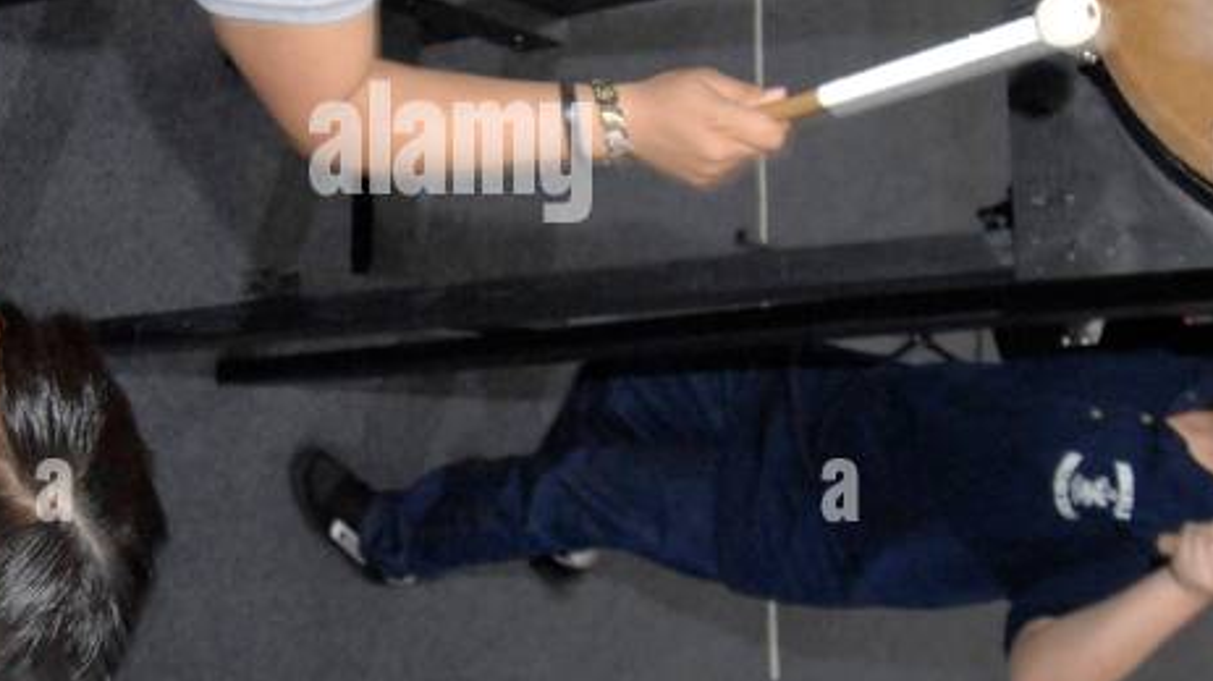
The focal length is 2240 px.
Estimate how far from the lens the boy in navy polo shirt is. A rough figure will do. Answer: 2.7 meters
